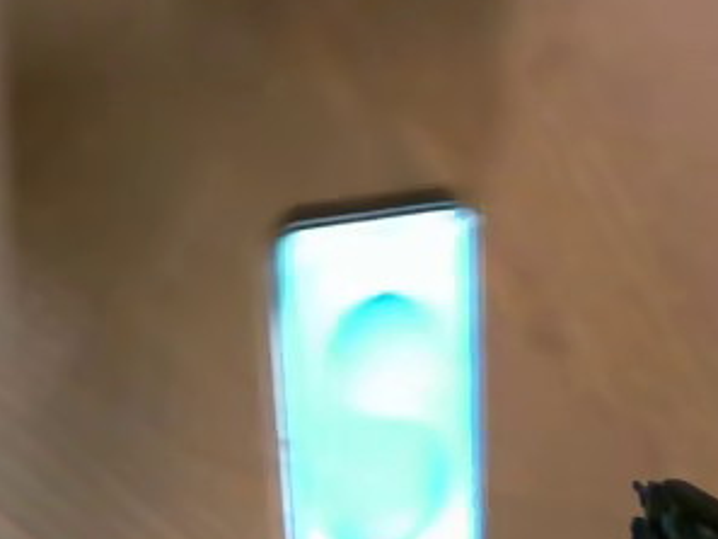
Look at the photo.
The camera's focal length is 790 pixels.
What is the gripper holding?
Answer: Nothing that can be seen
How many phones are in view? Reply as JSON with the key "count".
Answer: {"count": 1}
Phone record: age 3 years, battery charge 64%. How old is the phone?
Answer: The phone is 3 years old.
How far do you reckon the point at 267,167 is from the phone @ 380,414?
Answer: 91 mm.
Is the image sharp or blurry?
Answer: Blurry, with an overexposed screen
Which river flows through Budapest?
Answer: The Danube flows through Budapest.
